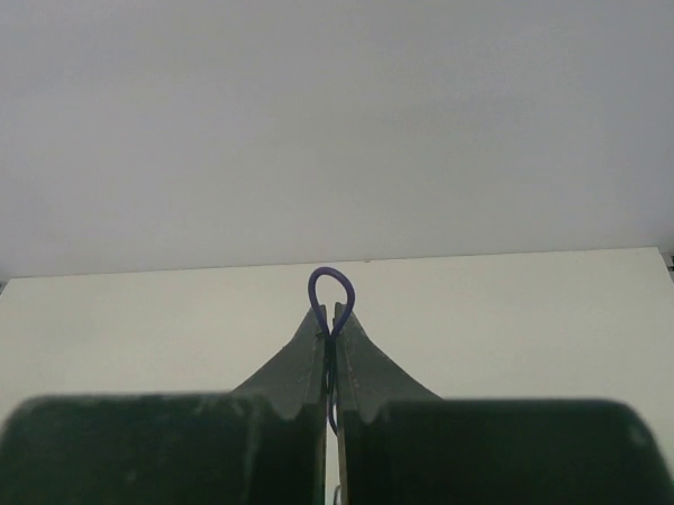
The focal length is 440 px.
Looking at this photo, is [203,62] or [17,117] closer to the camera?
[203,62]

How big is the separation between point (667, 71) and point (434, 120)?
0.701 ft

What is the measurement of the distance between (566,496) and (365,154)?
50.5cm

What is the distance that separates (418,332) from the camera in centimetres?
59.2

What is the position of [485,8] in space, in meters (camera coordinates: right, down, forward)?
(0.127, -0.209, 0.377)

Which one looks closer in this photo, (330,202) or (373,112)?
(373,112)

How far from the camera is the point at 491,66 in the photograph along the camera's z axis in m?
0.418

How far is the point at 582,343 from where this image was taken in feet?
1.768

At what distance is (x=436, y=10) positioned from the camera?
382 millimetres

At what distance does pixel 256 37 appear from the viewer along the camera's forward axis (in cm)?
41.5

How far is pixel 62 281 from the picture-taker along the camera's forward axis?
2.633 feet

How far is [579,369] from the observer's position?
521mm

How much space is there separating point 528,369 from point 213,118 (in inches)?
18.79

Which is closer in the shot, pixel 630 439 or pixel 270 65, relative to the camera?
pixel 630 439

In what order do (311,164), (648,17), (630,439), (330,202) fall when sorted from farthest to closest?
(330,202) > (311,164) > (648,17) > (630,439)

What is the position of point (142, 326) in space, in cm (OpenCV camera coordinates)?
(-31.4, 11.8, 69.9)

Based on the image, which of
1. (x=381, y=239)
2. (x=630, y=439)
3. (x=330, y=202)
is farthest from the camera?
(x=381, y=239)

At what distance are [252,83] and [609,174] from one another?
0.416 m

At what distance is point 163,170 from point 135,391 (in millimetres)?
322

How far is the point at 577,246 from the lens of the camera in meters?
0.611

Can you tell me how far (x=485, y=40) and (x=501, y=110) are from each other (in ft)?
0.260

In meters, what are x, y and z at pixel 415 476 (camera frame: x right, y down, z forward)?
(0.005, 0.015, 0.029)

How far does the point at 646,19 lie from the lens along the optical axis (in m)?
0.374
